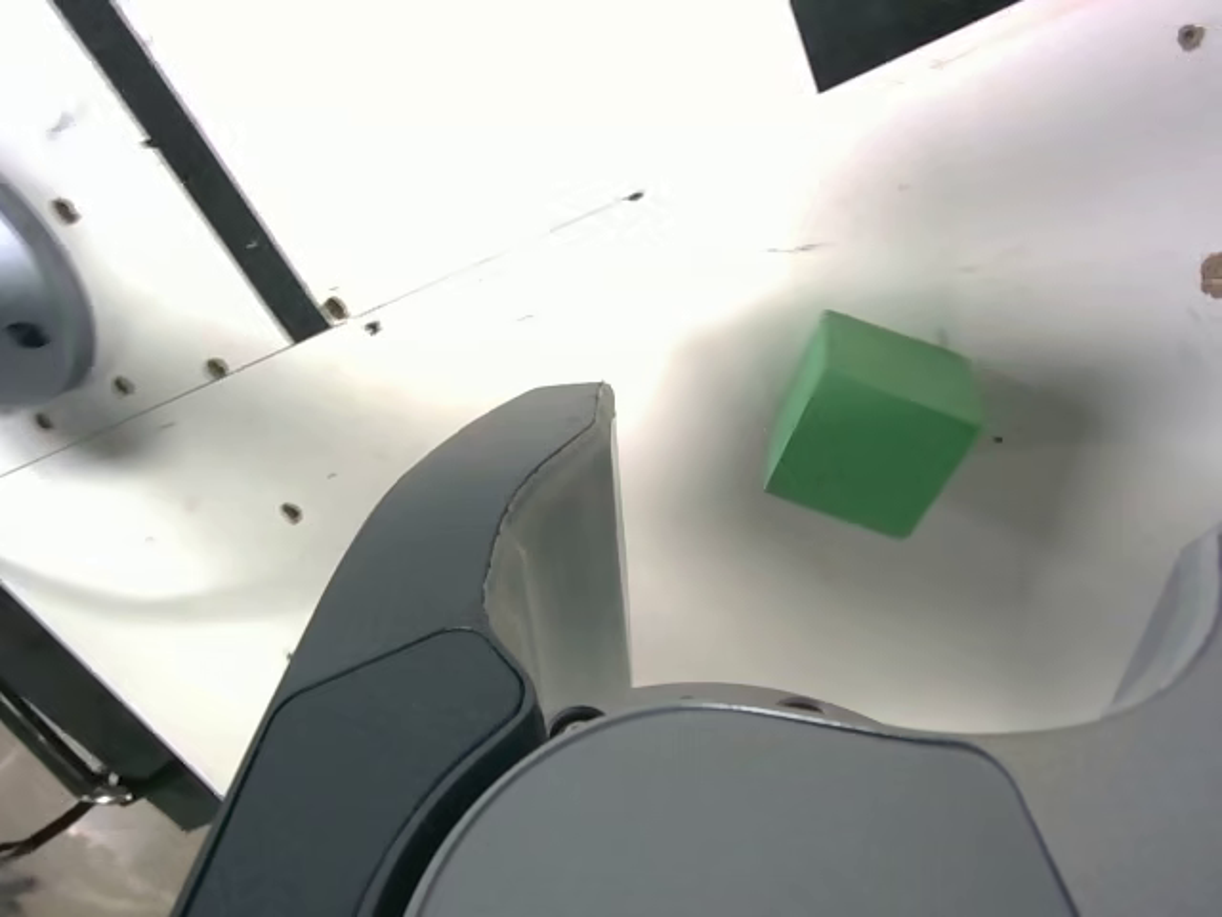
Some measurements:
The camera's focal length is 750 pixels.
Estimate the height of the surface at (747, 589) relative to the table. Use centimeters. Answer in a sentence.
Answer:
It's 0.0 cm up.
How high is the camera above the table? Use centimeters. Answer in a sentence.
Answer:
The camera is at 20.4 cm.
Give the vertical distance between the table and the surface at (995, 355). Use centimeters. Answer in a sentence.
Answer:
Its height is 0.0 cm.
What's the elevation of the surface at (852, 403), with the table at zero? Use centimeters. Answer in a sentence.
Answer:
Its height is 4.0 cm.
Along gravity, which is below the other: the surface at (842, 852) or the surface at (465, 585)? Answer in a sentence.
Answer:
The surface at (465, 585) is lower.
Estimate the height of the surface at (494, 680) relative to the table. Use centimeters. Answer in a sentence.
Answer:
It's 16.2 cm up.
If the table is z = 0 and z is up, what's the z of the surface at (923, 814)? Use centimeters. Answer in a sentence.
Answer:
Its height is 17.0 cm.
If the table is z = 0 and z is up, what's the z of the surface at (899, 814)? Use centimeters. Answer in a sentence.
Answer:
Its height is 17.1 cm.
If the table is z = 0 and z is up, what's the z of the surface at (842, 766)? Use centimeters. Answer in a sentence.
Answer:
It's 16.8 cm up.
